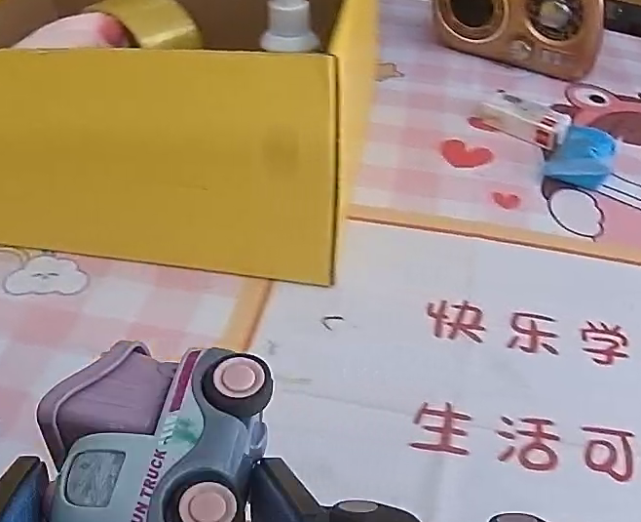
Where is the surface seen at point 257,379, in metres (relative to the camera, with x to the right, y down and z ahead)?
(-0.011, 0.022, 0.133)

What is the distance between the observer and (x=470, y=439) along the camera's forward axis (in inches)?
11.31

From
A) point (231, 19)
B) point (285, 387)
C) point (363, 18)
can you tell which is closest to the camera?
point (285, 387)

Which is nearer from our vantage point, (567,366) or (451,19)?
(567,366)

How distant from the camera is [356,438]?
0.936 feet

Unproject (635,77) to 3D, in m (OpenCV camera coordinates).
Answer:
(0.274, -0.153, 0.566)

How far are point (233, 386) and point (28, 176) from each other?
0.250m

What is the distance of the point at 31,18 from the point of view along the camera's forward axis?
1.530 ft

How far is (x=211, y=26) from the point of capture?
0.496 m

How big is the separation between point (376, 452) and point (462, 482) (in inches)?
1.44

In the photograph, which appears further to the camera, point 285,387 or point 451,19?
point 451,19

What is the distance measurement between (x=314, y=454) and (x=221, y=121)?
0.141 meters

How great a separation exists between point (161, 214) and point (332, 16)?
0.216 m

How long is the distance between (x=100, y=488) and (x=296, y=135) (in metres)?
0.207

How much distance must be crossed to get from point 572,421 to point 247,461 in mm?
212

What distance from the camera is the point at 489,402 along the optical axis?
0.303 meters

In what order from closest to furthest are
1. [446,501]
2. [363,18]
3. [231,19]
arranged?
[446,501] → [363,18] → [231,19]

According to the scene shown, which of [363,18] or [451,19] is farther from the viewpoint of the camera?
[451,19]

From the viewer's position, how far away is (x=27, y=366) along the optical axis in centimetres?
30.6

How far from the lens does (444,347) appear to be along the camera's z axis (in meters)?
0.325

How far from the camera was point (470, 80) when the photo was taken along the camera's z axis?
0.539m

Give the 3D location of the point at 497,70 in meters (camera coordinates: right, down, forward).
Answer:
(0.145, -0.149, 0.555)

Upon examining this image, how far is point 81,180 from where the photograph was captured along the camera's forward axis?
13.09 inches
